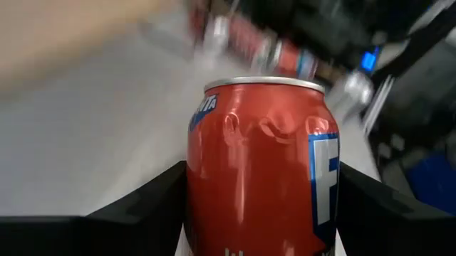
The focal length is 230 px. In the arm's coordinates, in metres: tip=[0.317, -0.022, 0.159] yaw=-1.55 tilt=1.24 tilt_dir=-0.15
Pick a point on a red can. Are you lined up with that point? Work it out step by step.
Red can: pixel (260, 167)
Where the gripper would land if it went straight down: (251, 170)
Error right in the image ≈ -0.013 m (as if seen from straight overhead; perspective puts the point's pixel right of the landing spot)
Error up in the image ≈ -0.023 m
Image right, in the arm's axes = (cos(yaw), sin(yaw)) = (cos(-1.55), sin(-1.55)) = (0.021, -1.000)
Image up, in the arm's axes = (-sin(yaw), cos(yaw)) = (1.000, 0.021)
Move = error right × image right + error up × image up = -0.013 × (0.021, -1.000) + (-0.023) × (1.000, 0.021) = (-0.023, 0.013) m
Goal = tip + move = (0.317, -0.022) + (-0.023, 0.013) = (0.294, -0.009) m
Distance to move = √((-0.023)² + 0.013²) = 0.026 m
Lined up (within 0.02 m)? 0.026 ≥ 0.02, so no
